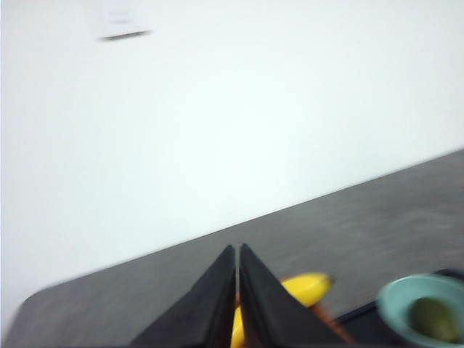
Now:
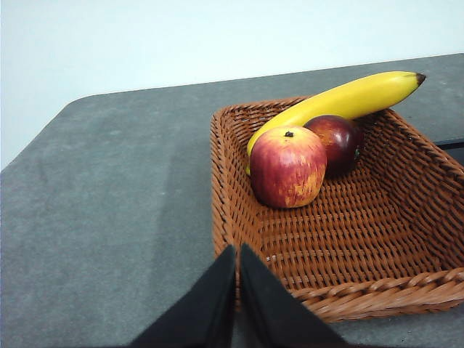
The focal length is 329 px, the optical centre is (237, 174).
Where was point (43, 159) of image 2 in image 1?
out of view
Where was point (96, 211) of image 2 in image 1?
out of view
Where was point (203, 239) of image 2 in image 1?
out of view
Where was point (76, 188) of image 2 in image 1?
out of view
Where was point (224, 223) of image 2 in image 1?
out of view
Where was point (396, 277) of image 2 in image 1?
out of view
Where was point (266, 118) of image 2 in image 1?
hidden
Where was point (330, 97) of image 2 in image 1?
hidden
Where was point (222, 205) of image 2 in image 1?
out of view
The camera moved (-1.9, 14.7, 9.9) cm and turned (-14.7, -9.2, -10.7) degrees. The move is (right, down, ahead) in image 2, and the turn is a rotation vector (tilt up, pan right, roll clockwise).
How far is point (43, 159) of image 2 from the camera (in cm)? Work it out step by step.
Same point in image 1: out of view, so can't triangulate
Estimated depth ~ 45.8 cm
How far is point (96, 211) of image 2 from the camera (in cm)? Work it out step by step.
Same point in image 1: out of view, so can't triangulate
Estimated depth ~ 34.9 cm
